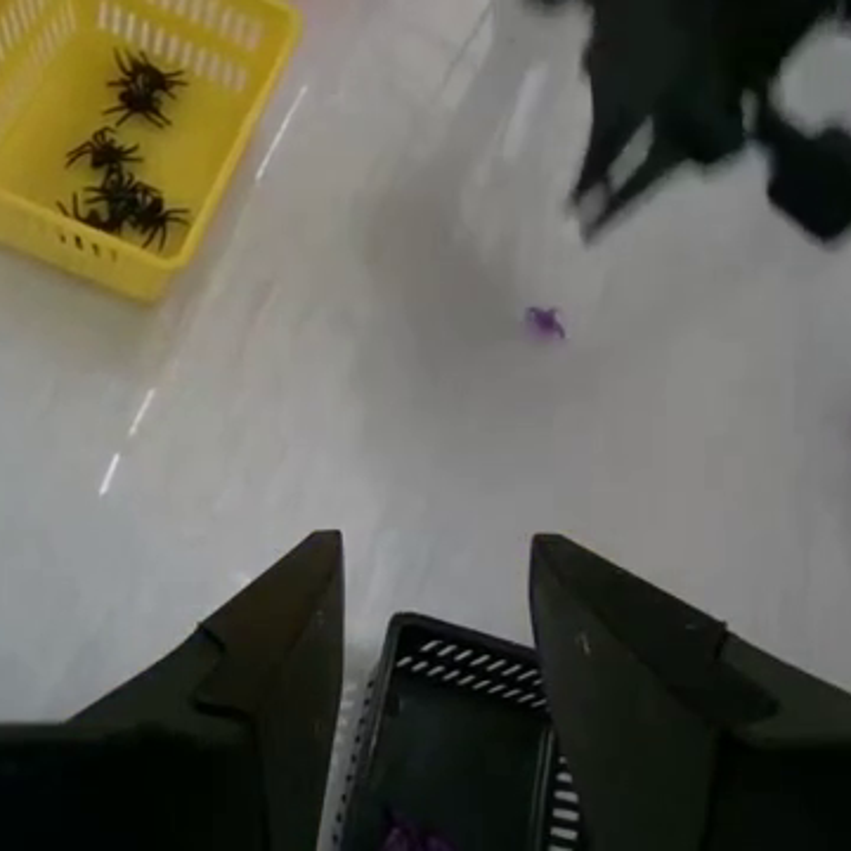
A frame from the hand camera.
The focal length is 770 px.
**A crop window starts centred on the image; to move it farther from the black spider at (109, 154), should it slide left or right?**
right

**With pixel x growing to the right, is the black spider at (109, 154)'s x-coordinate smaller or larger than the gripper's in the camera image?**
smaller

